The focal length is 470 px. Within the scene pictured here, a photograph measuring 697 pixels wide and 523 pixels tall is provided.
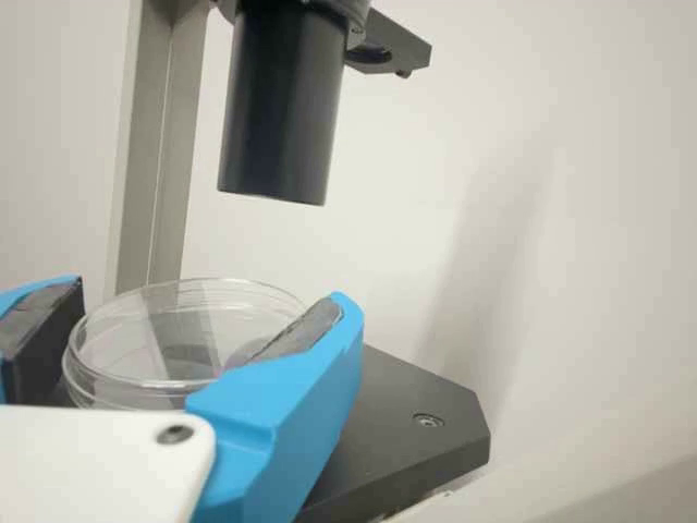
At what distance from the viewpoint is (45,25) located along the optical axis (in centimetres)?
67.7

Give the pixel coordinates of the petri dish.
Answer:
(179, 337)

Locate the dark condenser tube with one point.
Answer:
(280,105)

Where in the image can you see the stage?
(402,420)

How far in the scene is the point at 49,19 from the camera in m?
0.674

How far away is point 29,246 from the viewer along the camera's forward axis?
0.768 metres

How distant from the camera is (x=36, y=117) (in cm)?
71.2
